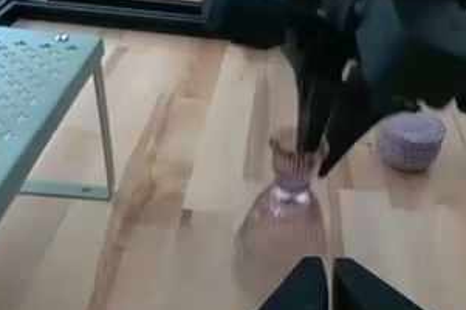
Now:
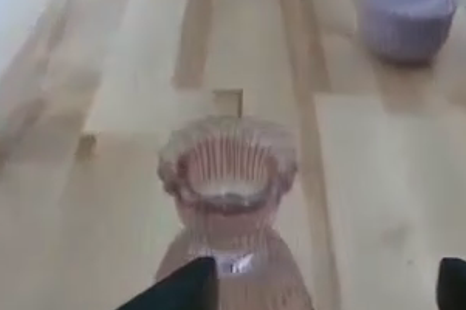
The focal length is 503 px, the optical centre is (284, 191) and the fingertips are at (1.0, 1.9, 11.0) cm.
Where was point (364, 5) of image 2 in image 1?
[380, 130]
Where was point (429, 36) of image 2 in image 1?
[425, 154]
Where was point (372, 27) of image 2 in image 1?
[385, 145]
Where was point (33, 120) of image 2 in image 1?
[149, 196]
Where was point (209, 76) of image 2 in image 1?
[266, 171]
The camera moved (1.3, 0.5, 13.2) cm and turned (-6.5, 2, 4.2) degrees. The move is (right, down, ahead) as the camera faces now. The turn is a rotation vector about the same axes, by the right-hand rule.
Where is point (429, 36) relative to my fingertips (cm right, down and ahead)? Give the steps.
In image 1: (425, 154)
Lens distortion: small
Corrected for the turn = (425, 154) rotated by (6.5, -2, -4.2) degrees = (403, 87)
Disparity in y = 87 - 36 = 51 px
Pixels from centre = 87 - 191 = -104 px
Depth = (focal length * move down - pixels from centre * move ahead) / disparity = (503 * 0.5 - (-104) * 13.2) / 51 = (251.5 - (-1372.8)) / 51 = 1624.3 / 51 = 31.8 cm
Right of the camera = (x - centre x) * depth / focal length = (429 - 284) * 31.8 / 503 = 9.2 cm
Down from the camera = (y - centre y) * depth / focal length = (36 - 191) * 31.8 / 503 = -9.8 cm
From the fingertips = (right, down, depth) - fingertips = (9.2, -9.8, 31.8) - (1.0, 1.9, 11.0) = (8.2, -11.7, 20.8) cm
Between the fingers? no
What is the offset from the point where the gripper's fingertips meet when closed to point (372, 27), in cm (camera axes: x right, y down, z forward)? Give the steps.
In image 1: (385, 145)
Lens distortion: small
Corrected for the turn = (385, 145) rotated by (6.5, -2, -4.2) degrees = (363, 80)
Disparity in y = 80 - 27 = 53 px
Pixels from centre = 80 - 191 = -111 px
Depth = (focal length * move down - pixels from centre * move ahead) / disparity = (503 * 0.5 - (-111) * 13.2) / 53 = (251.5 - (-1465.2)) / 53 = 1716.7 / 53 = 32.4 cm
Right of the camera = (x - centre x) * depth / focal length = (372 - 284) * 32.4 / 503 = 5.7 cm
Down from the camera = (y - centre y) * depth / focal length = (27 - 191) * 32.4 / 503 = -10.6 cm
From the fingertips = (right, down, depth) - fingertips = (5.7, -10.6, 32.4) - (1.0, 1.9, 11.0) = (4.7, -12.5, 21.4) cm
Between the fingers? no
